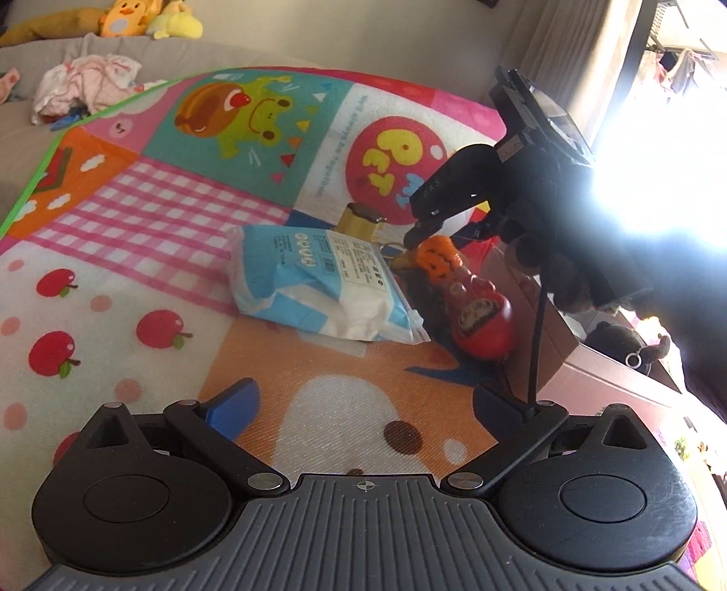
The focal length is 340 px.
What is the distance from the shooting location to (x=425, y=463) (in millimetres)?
162

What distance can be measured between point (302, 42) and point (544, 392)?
4.092 feet

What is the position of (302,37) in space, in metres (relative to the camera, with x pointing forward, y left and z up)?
(0.911, 0.214, 0.918)

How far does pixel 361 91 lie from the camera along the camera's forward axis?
1.186 feet

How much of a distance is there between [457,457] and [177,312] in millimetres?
182

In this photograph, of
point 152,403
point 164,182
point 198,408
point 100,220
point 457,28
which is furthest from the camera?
point 457,28

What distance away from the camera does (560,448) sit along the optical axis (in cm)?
8.0

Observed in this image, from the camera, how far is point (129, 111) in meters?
0.303

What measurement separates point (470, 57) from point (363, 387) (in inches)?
49.56

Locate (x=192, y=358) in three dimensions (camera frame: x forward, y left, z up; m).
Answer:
(0.159, 0.089, -0.030)

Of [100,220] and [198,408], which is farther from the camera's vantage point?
[100,220]

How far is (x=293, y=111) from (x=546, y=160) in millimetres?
289

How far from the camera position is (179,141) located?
0.315 m

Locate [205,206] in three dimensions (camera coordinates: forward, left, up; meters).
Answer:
(0.296, 0.154, 0.091)

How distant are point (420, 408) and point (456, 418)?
2.5cm

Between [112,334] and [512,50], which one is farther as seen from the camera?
[512,50]

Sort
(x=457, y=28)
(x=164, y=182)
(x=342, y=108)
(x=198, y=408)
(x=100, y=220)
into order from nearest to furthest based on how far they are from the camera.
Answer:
(x=198, y=408), (x=100, y=220), (x=164, y=182), (x=342, y=108), (x=457, y=28)

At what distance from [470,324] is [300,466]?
15.7 cm

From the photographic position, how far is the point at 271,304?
190mm

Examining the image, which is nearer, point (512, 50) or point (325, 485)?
point (325, 485)

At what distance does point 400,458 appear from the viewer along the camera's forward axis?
15.9cm

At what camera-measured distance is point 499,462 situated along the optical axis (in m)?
0.067

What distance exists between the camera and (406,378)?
8.35 inches
